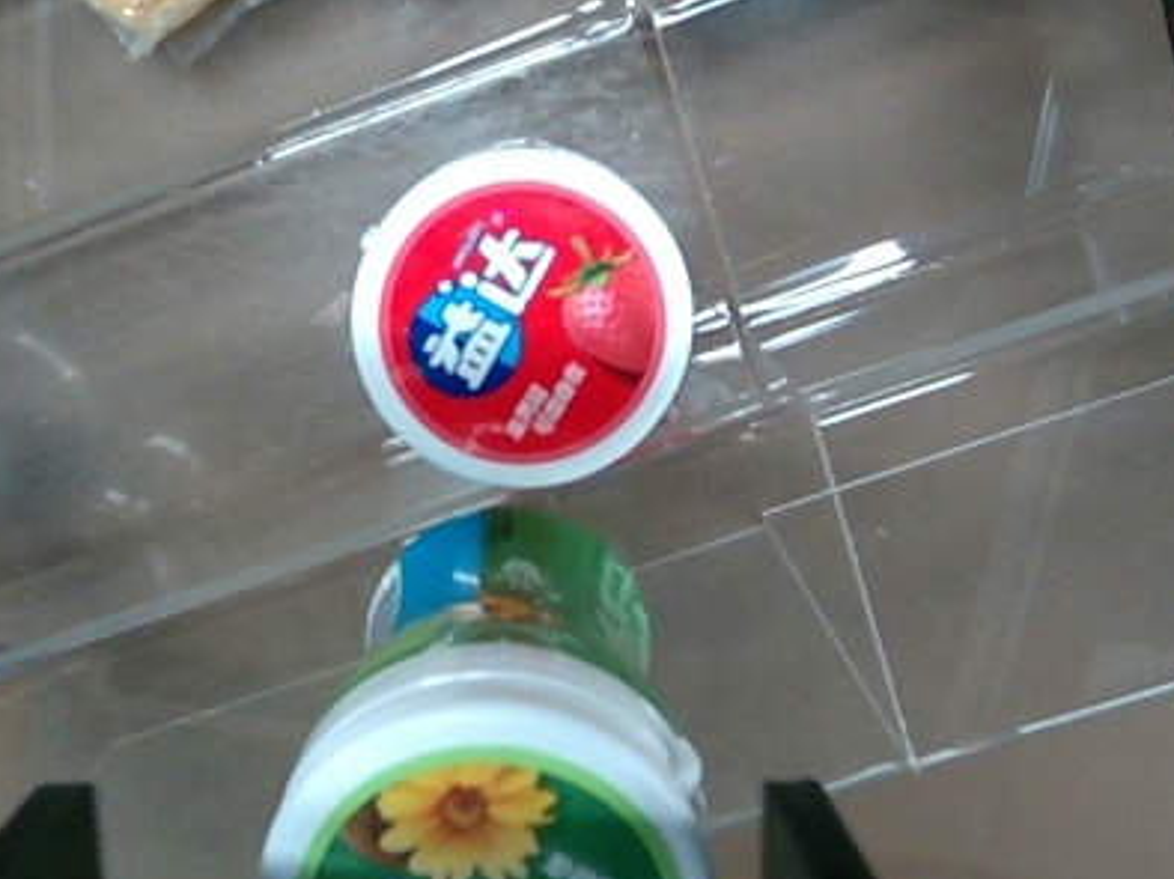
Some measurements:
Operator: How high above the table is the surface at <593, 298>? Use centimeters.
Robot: ~16.9 cm
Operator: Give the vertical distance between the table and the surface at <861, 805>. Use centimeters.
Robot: ~0.0 cm
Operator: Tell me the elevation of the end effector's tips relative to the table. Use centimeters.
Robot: ~20.8 cm
